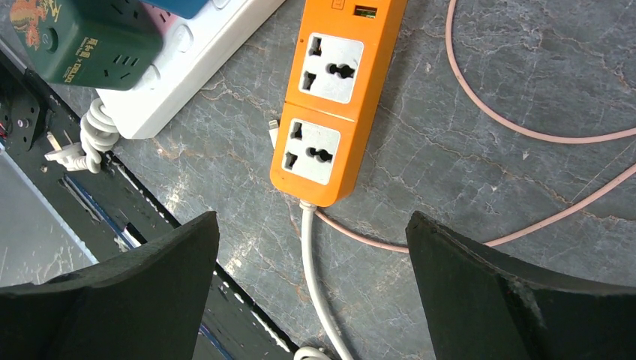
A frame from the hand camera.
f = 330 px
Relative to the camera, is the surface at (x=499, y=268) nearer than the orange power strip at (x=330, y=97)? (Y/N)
Y
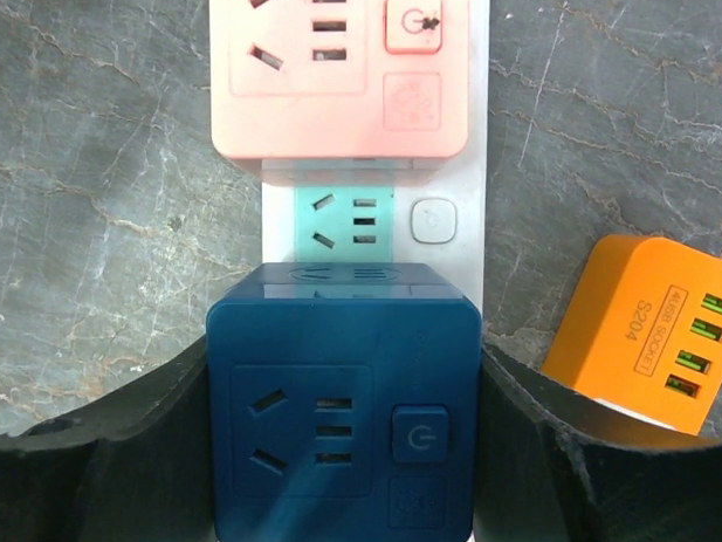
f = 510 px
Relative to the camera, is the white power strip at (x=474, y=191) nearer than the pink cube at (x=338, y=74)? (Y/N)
N
